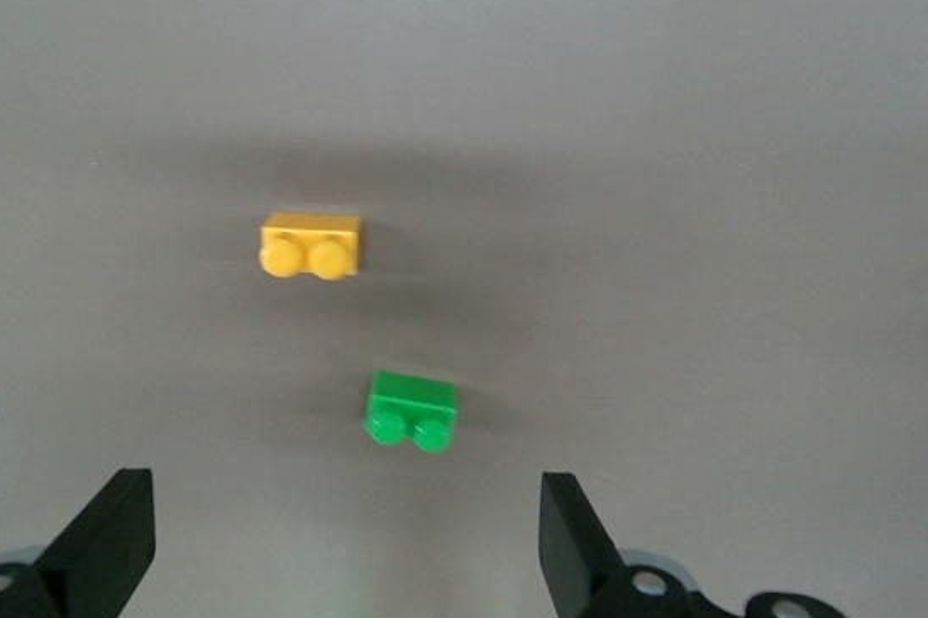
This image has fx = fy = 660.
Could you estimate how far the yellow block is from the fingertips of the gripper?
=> About 29.1 centimeters from the yellow block.
